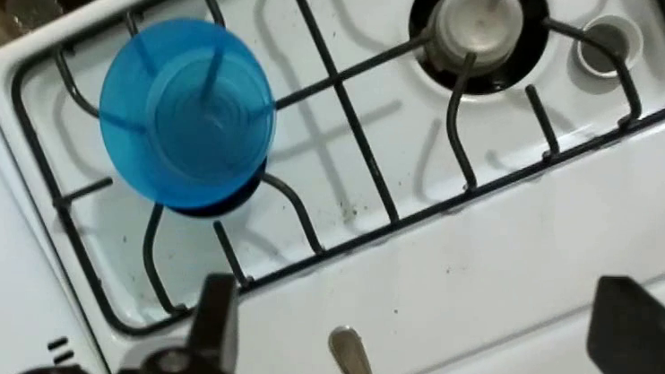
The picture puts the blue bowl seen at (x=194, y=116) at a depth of 0.465m.
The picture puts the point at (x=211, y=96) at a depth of 0.462m.
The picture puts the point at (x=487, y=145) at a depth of 0.491m.
